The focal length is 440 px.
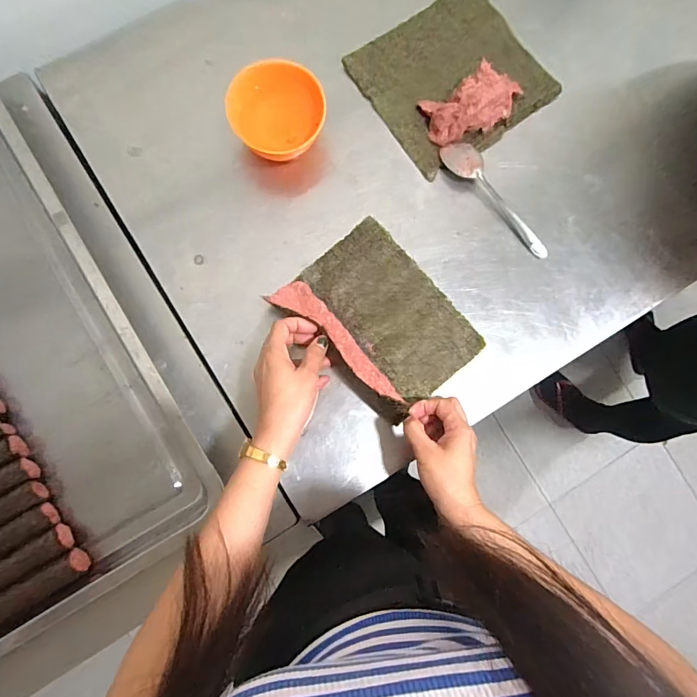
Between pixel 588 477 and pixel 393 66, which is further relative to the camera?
pixel 588 477

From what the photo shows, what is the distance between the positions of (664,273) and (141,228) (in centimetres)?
60.8

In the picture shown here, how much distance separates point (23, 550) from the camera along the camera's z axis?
434 millimetres

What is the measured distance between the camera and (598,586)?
121.5 cm

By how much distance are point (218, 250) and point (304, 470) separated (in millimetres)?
266

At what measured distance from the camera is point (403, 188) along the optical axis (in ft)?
1.755

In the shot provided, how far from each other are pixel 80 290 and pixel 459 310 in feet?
1.379

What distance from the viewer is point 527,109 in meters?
0.552

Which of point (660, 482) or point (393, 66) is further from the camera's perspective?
point (660, 482)

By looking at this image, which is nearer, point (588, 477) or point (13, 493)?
point (13, 493)

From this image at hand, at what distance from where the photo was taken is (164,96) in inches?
21.14

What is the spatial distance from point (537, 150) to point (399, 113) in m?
0.172

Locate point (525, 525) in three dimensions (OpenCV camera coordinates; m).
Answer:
(0.521, 0.522, 1.251)

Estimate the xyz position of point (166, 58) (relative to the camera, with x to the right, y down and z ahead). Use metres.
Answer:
(-0.210, -0.333, 0.542)

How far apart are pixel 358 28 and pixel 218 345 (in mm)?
435

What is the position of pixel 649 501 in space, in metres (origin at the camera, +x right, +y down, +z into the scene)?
(0.894, 0.456, 1.268)

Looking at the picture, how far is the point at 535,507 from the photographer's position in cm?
126.0

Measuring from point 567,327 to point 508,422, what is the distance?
32.51 inches

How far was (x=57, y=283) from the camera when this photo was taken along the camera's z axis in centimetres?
49.1

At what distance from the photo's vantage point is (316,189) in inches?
21.34

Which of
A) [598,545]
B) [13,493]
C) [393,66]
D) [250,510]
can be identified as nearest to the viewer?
[250,510]

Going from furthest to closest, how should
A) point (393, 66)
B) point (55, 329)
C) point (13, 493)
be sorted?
point (393, 66) > point (55, 329) > point (13, 493)

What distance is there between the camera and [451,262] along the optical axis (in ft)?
1.717
